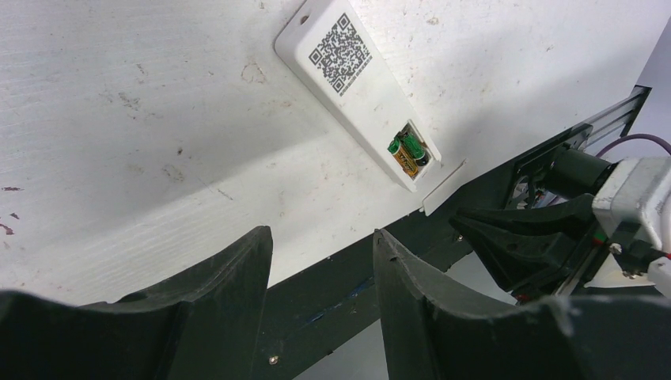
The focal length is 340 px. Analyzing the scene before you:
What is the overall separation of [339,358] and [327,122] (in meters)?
0.268

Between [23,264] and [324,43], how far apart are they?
0.155m

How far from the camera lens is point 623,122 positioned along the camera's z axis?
1.984 feet

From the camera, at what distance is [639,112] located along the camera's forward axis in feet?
1.980

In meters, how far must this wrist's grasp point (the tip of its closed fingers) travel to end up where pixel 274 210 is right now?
0.066

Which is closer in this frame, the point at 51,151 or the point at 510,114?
the point at 51,151

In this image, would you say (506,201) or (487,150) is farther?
(506,201)

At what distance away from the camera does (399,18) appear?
0.194 meters

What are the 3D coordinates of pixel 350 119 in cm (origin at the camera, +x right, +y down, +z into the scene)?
(0.9, -3.9, 18.0)

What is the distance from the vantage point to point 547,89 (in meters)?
0.354

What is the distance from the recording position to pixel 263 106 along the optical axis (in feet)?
0.556

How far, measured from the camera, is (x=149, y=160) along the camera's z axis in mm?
149

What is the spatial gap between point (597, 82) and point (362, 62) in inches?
16.65

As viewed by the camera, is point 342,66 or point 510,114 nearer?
point 342,66

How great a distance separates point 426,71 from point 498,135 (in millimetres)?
148

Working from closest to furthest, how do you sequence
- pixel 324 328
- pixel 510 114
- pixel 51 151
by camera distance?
pixel 51 151
pixel 324 328
pixel 510 114

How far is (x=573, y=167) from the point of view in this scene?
413 millimetres

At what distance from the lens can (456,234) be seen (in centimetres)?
38.5

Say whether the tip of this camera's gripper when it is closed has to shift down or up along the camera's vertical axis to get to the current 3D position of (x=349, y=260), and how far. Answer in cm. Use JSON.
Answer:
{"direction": "down", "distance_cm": 3.7}

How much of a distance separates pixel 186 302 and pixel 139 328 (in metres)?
0.019

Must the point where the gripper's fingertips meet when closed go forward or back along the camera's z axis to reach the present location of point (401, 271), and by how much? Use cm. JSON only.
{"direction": "back", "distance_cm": 5.4}

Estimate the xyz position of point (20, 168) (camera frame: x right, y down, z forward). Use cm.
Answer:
(-11.4, -1.0, 12.3)

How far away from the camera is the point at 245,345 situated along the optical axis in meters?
0.108

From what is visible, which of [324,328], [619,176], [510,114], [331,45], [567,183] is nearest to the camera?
[331,45]

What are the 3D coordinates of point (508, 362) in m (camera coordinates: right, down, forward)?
(0.021, 0.020, 0.040)

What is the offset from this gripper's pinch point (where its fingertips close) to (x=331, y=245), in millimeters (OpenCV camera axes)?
(3, 22, 110)

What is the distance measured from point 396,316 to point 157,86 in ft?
0.409
